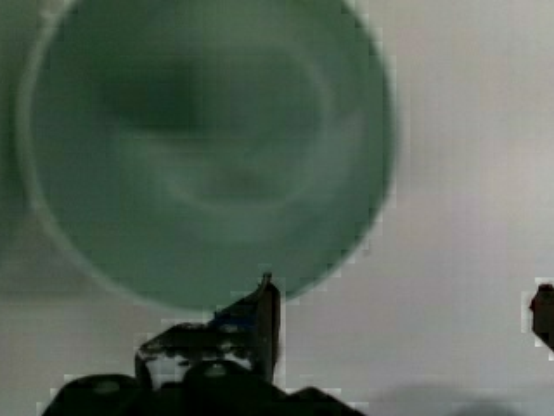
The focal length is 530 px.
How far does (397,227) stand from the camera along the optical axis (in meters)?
0.269

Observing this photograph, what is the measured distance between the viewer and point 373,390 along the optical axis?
0.884 feet

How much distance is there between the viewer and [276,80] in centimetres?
25.8

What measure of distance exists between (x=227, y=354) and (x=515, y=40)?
238 millimetres

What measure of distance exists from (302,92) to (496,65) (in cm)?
10.3

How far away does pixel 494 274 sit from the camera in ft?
0.877

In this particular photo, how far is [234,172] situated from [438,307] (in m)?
0.123

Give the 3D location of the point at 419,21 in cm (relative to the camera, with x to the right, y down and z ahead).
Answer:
(7.4, -9.7, 27.4)

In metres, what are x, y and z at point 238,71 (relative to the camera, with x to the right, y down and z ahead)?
(-0.019, -0.066, 0.258)

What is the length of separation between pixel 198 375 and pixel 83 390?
2.0 cm

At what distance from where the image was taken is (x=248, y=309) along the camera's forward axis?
0.138m

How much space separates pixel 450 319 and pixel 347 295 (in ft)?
0.178

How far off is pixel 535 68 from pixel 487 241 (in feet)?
0.304

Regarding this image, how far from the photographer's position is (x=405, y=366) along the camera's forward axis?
0.884 feet

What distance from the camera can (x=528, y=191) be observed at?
26.7cm

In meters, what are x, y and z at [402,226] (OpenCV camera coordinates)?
(0.064, 0.009, 0.269)

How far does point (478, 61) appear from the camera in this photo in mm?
271

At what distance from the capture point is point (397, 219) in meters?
0.269
